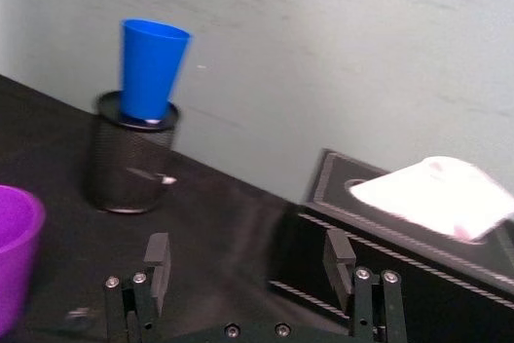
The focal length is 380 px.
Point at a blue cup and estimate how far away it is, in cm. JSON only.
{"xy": [154, 46], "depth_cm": 32.2}
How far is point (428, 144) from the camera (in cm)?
63.8
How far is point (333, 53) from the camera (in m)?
0.657
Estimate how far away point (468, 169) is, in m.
0.311
